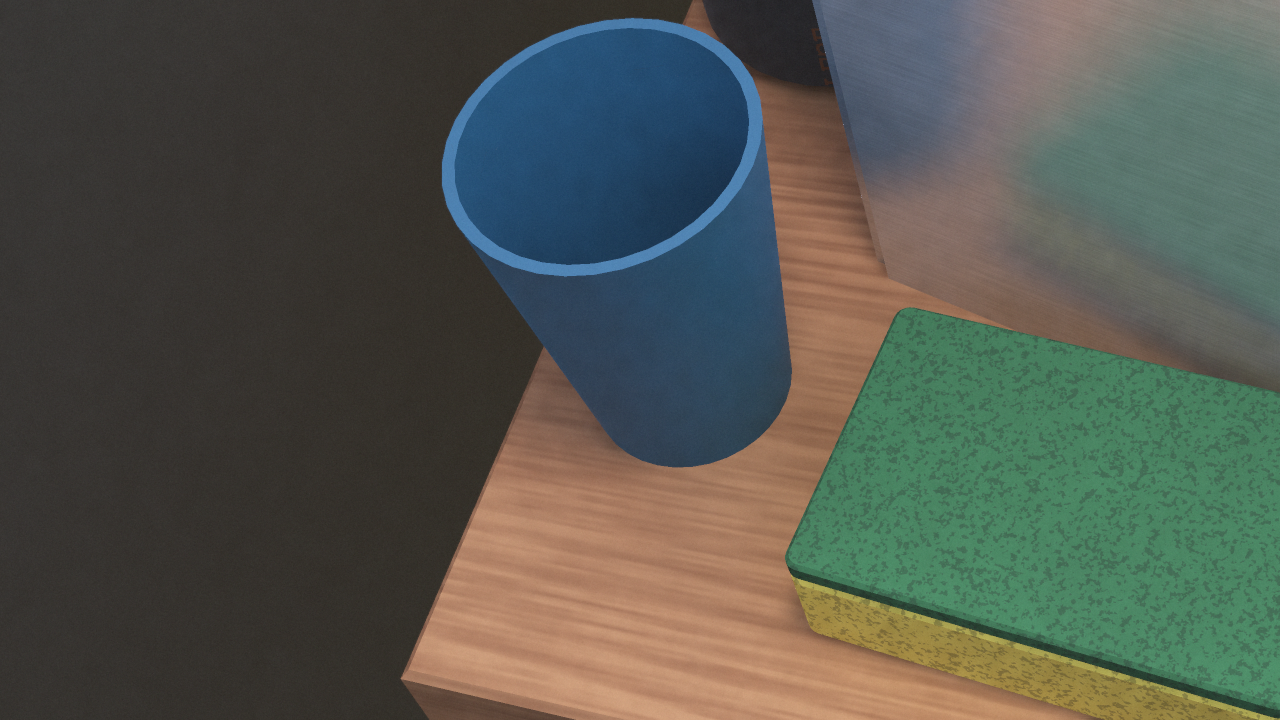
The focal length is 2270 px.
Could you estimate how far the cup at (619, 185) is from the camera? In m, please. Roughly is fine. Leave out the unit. 0.55
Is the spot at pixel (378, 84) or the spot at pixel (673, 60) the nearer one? spot at pixel (673, 60)
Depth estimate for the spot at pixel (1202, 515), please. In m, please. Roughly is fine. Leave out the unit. 0.48
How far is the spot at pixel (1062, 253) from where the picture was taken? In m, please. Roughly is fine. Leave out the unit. 0.52
